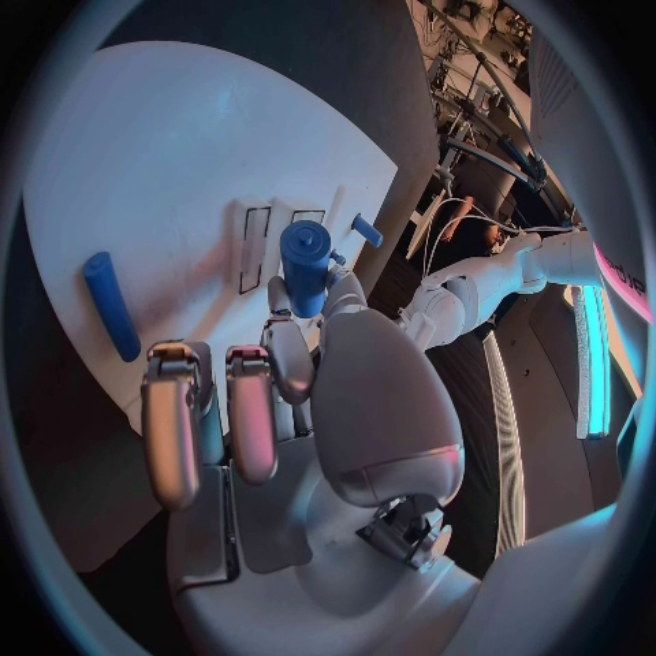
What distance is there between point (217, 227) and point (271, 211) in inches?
1.35

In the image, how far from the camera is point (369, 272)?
1.775 ft

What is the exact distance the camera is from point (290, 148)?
0.325ft

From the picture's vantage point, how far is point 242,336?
0.597ft

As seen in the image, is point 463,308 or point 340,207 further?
point 463,308

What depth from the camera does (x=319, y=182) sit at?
0.461 ft

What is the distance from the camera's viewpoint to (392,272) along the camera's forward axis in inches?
75.87

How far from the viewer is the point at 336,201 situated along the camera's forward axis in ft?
0.58

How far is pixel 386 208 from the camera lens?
327mm

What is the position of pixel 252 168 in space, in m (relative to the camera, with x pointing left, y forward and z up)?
(0.042, 0.089, 0.076)

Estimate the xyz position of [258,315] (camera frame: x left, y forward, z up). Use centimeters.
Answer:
(6.7, 18.5, 1.1)

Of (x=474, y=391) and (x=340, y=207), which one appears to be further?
(x=474, y=391)

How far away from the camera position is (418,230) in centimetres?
143.0

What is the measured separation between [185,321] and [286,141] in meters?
0.12

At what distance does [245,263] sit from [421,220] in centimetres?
171.1

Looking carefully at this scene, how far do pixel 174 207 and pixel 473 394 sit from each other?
2.33 m

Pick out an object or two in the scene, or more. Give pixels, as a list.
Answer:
- blue cylinder (305, 267)
- blue rod (110, 305)

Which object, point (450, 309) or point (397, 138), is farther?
point (450, 309)
